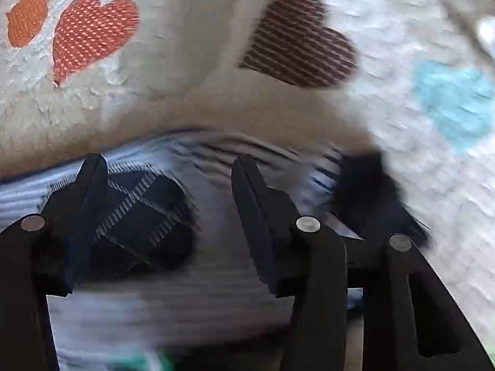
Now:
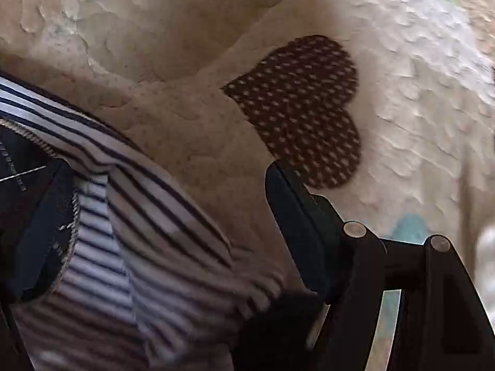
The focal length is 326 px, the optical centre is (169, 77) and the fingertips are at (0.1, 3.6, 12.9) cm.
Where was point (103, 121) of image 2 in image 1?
[175, 130]
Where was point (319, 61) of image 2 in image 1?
[292, 10]
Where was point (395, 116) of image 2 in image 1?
[367, 8]
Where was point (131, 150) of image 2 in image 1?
[203, 134]
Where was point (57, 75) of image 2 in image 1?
[128, 124]
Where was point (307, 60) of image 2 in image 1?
[284, 15]
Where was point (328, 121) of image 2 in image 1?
[320, 43]
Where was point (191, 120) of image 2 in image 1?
[230, 97]
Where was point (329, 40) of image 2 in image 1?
out of view
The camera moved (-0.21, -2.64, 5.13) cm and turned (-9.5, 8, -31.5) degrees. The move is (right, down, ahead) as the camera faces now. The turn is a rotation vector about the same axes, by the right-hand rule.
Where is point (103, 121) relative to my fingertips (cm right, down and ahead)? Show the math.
Same point in image 1: (175, 130)
Lens distortion: small
Without the rotation = (175, 130) rotated by (9.5, -8, 31.5) degrees = (117, 61)
Parallax in y = 61 - 121 = -60 px
Pixels from centre = 61 - 77 = -16 px
Depth = (focal length * move down - pixels from centre * move ahead) / parallax = (326 * (-2.64) - (-16) * 5.13) / (-60) = (-860.64 - (-82.08)) / (-60) = -778.56 / (-60) = 13.0 cm
Right of the camera = (x - centre x) * depth / focal length = (103 - 169) * 13.0 / 326 = -2.6 cm
Down from the camera = (y - centre y) * depth / focal length = (121 - 77) * 13.0 / 326 = 1.8 cm
From the fingertips = (right, down, depth) - fingertips = (-2.6, 1.8, 13.0) - (0.1, 3.6, 12.9) = (-2.7, -1.8, 0.1) cm
Is that point where the fingertips would close? maybe
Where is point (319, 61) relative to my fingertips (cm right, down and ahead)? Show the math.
Same point in image 1: (292, 10)
Lens distortion: large, but it has little effect on this depth
Without the rotation = (292, 10) rotated by (9.5, -8, 31.5) degrees = (278, 21)
Parallax in x = 278 - 319 = -41 px
Pixels from centre = 278 - 169 = 109 px
Depth = (focal length * move right - pixels from centre * move ahead) / parallax = (326 * (-0.21) - 109 * 5.13) / (-41) = (-68.46 - 559.17) / (-41) = -627.63 / (-41) = 15.3 cm
Right of the camera ~ 7.6 cm
Down from the camera ~ -0.8 cm
From the fingertips = (right, down, depth) - fingertips = (7.6, -0.8, 15.3) - (0.1, 3.6, 12.9) = (7.5, -4.4, 2.4) cm
Is that point where the fingertips would close? no
